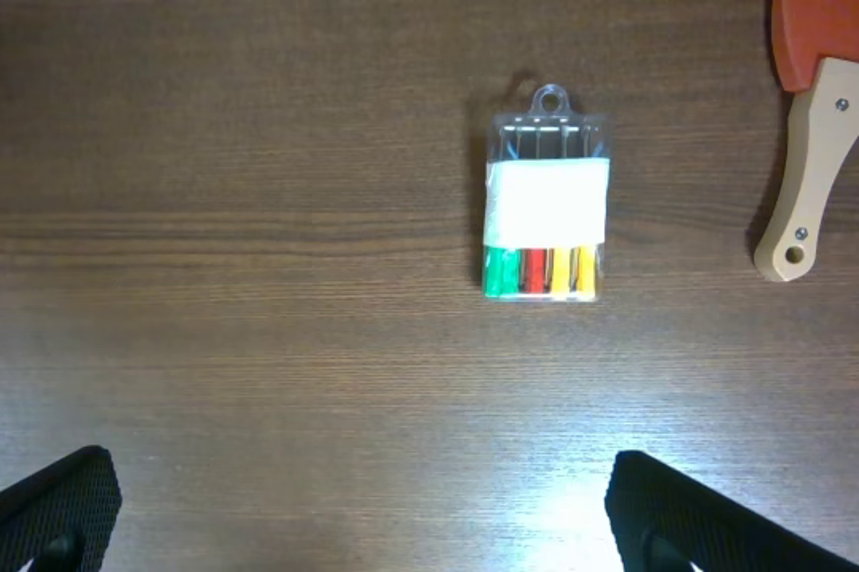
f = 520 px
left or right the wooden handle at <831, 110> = right
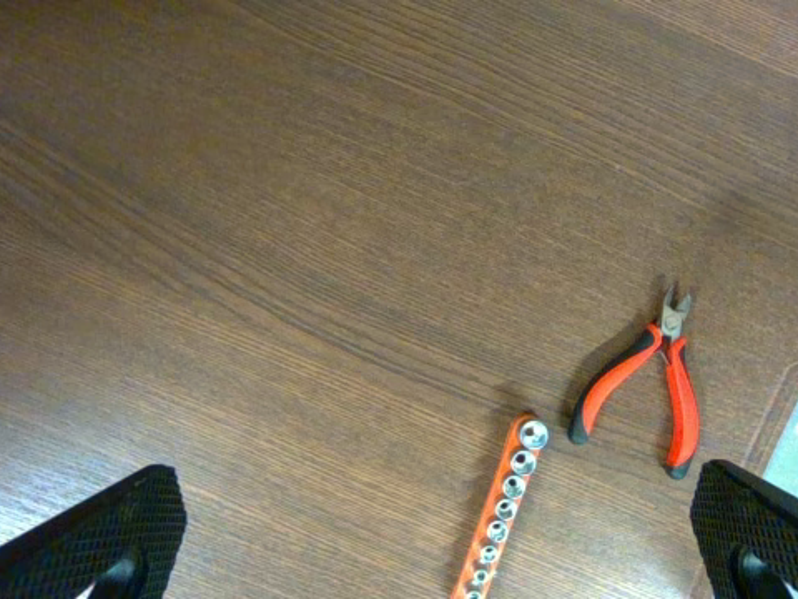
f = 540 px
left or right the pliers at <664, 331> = right
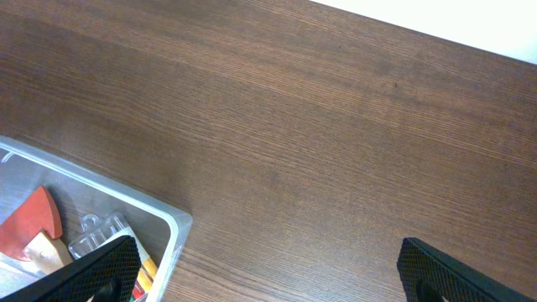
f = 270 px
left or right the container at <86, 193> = left
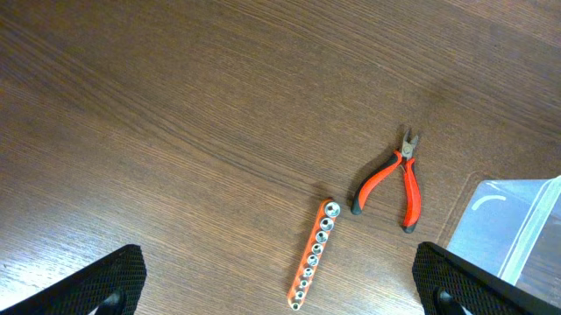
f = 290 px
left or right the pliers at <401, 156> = right
